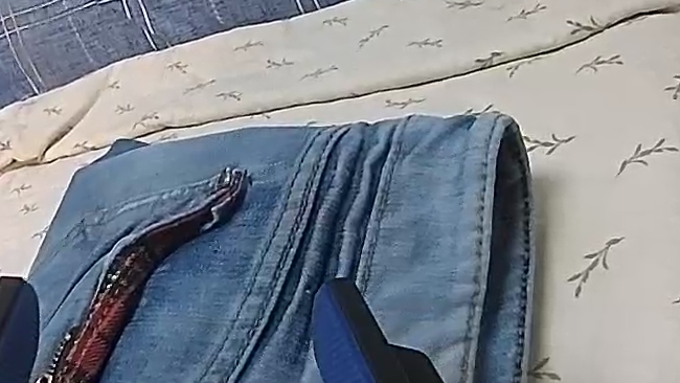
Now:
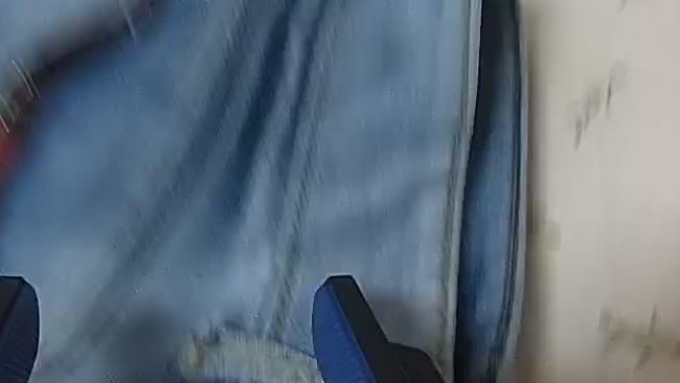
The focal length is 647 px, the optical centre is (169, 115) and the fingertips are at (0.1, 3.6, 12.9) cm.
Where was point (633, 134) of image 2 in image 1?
[622, 285]
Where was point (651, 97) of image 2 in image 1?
[640, 252]
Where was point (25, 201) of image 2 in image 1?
[131, 356]
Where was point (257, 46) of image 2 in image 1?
[316, 229]
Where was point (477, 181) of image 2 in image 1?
[488, 336]
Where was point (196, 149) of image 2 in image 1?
[265, 310]
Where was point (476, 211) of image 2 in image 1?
[487, 362]
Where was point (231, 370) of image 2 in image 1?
out of view
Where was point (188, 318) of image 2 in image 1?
out of view
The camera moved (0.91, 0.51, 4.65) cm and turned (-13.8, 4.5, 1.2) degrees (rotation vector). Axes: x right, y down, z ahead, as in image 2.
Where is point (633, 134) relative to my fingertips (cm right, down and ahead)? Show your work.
Match in image 1: (622, 285)
Lens distortion: too large to triangulate
Depth by eye ≈ 14.9 cm
Right of the camera ≈ 13.2 cm
Down from the camera ≈ 0.5 cm
From the fingertips = (right, down, depth) - fingertips = (13.2, 0.5, 14.9) - (0.1, 3.6, 12.9) = (13.1, -3.1, 2.0) cm
Between the fingers? no
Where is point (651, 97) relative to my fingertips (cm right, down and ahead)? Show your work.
Match in image 1: (640, 252)
Lens distortion: too large to triangulate
Depth by eye ≈ 15.1 cm
Right of the camera ≈ 14.1 cm
Down from the camera ≈ -0.5 cm
From the fingertips = (right, down, depth) - fingertips = (14.1, -0.5, 15.1) - (0.1, 3.6, 12.9) = (14.0, -4.1, 2.2) cm
Between the fingers? no
